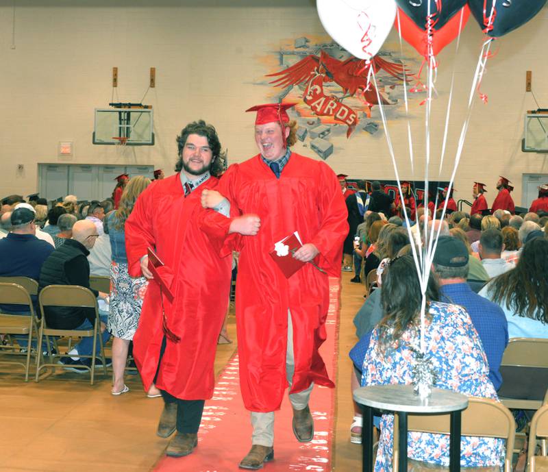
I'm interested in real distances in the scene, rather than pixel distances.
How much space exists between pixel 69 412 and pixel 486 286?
268cm

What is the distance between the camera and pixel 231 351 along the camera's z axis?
6625 mm

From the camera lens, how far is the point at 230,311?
8.70m

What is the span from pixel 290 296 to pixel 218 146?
3.19ft

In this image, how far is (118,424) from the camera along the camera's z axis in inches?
177

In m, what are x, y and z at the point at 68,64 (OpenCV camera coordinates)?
(-4.94, -4.11, 17.89)

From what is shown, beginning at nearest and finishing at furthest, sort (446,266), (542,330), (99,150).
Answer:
(446,266) < (542,330) < (99,150)

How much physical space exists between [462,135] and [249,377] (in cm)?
161

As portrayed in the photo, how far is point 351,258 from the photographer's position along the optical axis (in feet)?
47.4

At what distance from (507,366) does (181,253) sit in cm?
177

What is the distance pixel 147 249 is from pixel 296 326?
934mm

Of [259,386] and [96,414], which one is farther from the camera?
[96,414]

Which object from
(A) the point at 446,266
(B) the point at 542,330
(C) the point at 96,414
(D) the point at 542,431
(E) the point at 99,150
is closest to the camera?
(D) the point at 542,431

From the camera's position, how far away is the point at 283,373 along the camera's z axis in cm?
378

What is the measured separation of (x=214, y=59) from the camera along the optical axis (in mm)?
17641

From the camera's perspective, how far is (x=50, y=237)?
23.4ft

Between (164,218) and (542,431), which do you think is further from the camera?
(164,218)

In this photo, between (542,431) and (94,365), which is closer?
(542,431)

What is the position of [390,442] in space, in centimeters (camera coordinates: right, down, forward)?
(41, 73, 265)

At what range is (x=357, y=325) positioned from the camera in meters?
4.03

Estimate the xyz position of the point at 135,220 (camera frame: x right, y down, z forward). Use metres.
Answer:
(-0.78, -0.09, 4.23)

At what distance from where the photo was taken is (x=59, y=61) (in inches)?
705

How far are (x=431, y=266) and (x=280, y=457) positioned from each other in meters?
1.47
